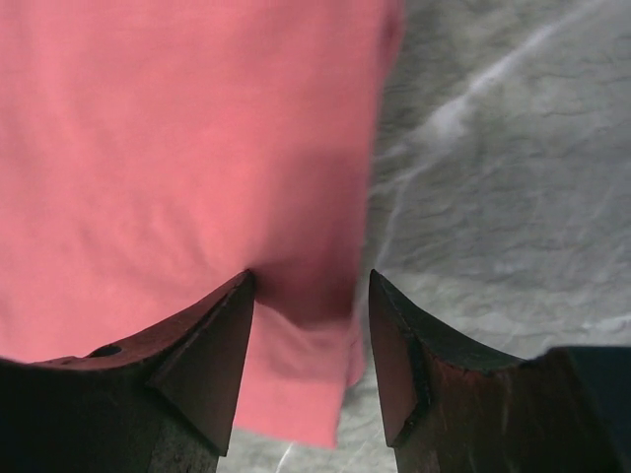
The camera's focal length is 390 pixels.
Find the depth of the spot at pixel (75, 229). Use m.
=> I'd estimate 0.164 metres.
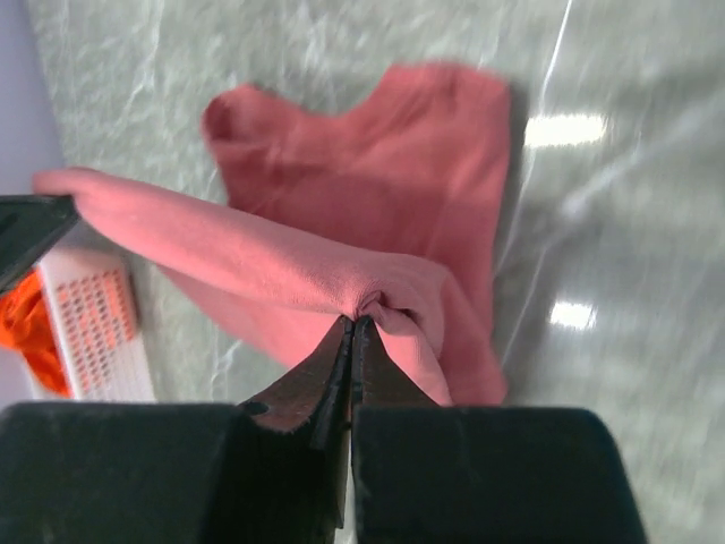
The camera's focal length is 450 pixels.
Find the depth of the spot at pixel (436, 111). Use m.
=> I'd estimate 0.252 metres.
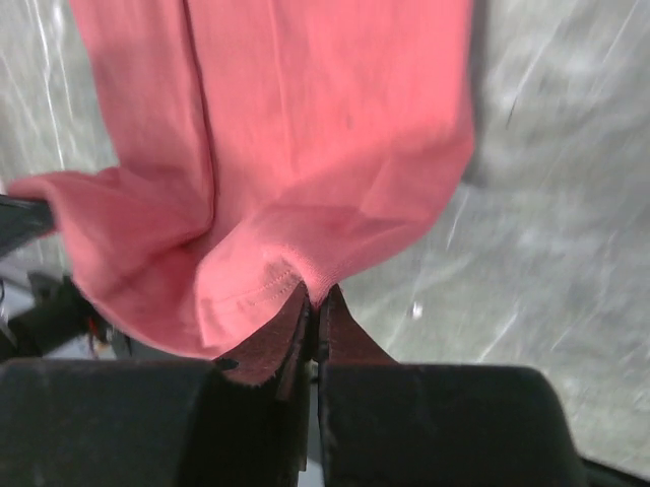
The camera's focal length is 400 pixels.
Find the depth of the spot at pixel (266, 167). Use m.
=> I'd estimate 0.249 metres.
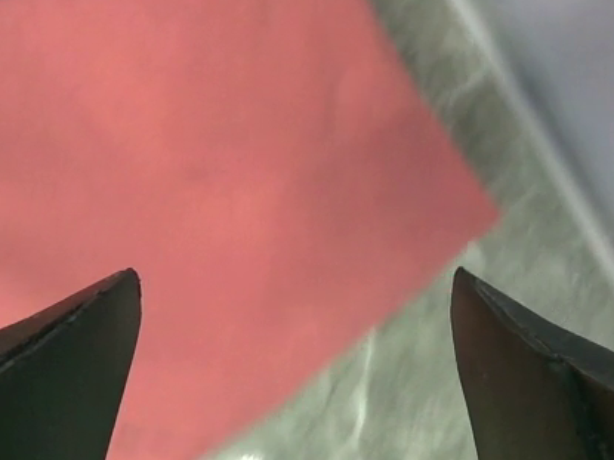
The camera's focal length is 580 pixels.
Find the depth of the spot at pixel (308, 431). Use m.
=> I'd estimate 0.324 metres.
